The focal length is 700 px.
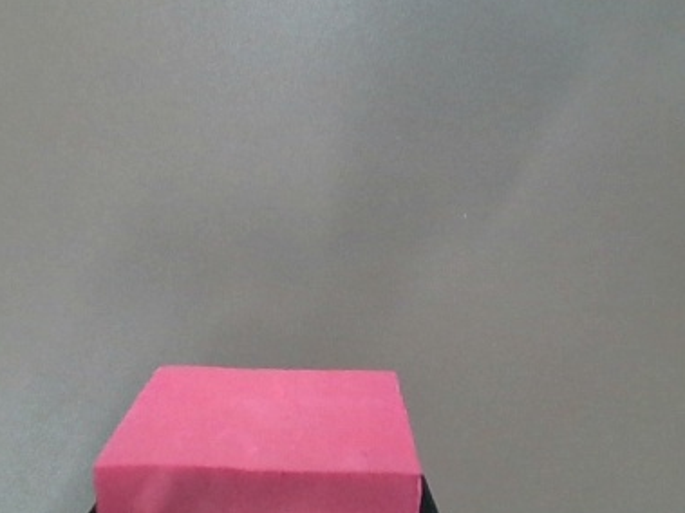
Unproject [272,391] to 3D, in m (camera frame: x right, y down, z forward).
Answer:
(-0.016, 0.031, 0.162)

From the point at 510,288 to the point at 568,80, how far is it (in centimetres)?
9.8

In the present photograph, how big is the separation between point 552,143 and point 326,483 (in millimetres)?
238

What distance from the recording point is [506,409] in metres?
0.34

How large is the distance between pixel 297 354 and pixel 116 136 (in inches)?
5.09

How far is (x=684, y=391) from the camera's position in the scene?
0.35 meters

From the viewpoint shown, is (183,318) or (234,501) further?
(183,318)

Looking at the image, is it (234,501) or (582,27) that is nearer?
(234,501)

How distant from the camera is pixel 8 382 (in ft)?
1.05

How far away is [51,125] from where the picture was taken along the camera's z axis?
0.988ft

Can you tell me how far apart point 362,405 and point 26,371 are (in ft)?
0.74

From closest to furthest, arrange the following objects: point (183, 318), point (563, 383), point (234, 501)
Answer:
point (234, 501) < point (183, 318) < point (563, 383)

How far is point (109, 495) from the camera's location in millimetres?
124

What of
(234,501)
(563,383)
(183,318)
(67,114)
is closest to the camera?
(234,501)

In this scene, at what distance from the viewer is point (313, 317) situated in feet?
1.07

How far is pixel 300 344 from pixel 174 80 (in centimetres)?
13.3

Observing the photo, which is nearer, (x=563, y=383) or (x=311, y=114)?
(x=311, y=114)

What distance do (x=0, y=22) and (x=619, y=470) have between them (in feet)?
1.18

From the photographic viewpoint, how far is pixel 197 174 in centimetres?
31.1

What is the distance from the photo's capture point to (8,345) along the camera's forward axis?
1.041 feet

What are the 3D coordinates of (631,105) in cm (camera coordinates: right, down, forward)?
(13.1, -6.9, 32.1)

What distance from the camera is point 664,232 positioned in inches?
13.14

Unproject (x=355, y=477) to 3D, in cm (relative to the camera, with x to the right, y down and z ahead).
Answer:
(0.2, 3.9, 12.5)
